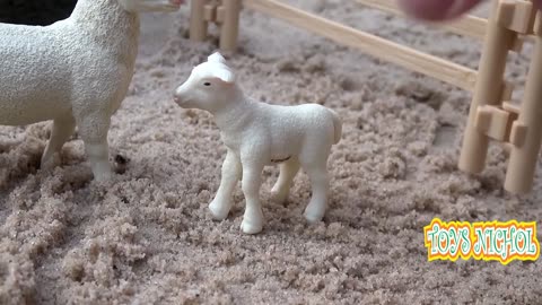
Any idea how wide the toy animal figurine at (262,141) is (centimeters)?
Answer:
I'd estimate 5.0 centimeters.
